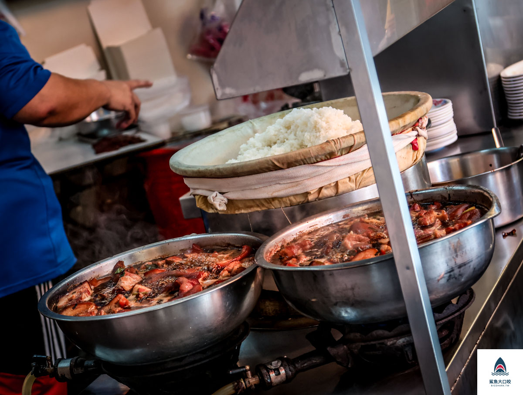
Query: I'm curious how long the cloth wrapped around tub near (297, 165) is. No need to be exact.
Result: 2 ft
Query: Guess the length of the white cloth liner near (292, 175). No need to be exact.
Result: 2 ft
